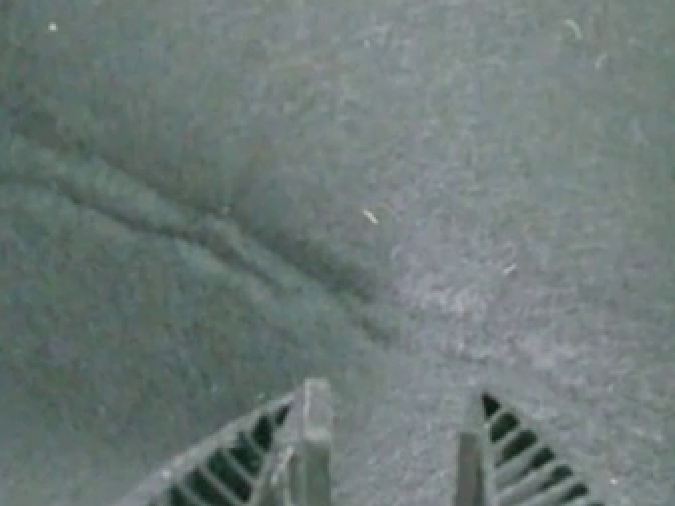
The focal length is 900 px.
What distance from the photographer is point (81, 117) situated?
171 mm

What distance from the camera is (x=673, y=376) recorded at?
0.159m

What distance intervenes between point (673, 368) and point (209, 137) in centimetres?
9.4

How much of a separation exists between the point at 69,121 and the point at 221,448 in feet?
0.270

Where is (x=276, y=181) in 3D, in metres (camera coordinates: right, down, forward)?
(-0.011, -0.013, 0.168)

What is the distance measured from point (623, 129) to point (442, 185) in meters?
0.036

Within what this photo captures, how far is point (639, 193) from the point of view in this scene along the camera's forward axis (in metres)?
0.167

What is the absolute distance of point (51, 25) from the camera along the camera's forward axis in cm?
17.5

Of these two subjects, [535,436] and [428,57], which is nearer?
[535,436]

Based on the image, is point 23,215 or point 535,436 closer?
point 535,436

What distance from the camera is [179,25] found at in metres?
0.175

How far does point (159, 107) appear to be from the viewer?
0.563 ft

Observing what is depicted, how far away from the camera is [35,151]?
170 millimetres

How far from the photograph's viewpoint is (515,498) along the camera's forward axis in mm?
101

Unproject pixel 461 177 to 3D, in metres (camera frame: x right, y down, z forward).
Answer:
(0.023, -0.014, 0.168)

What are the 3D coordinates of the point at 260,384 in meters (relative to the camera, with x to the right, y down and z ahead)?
(-0.014, 0.023, 0.160)

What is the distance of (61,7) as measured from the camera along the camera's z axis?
176 mm

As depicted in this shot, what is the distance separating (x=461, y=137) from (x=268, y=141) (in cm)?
3.6

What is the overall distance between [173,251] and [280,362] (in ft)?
0.091

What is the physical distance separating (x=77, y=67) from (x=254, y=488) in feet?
0.319
